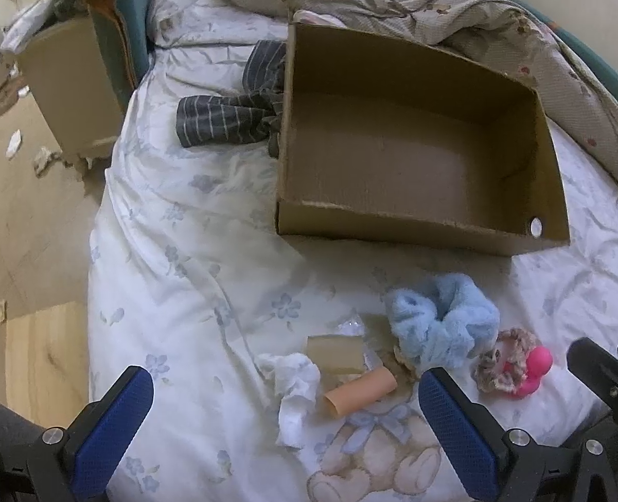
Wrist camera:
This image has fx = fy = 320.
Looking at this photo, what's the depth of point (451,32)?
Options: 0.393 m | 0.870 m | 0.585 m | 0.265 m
0.585 m
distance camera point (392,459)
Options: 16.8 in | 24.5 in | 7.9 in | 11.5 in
7.9 in
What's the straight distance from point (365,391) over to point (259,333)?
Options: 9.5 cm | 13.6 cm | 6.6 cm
9.5 cm
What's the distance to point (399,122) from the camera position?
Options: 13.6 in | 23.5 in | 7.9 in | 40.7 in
13.6 in
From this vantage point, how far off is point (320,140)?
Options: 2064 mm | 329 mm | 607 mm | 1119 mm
329 mm
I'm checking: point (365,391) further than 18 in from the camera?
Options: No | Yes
No
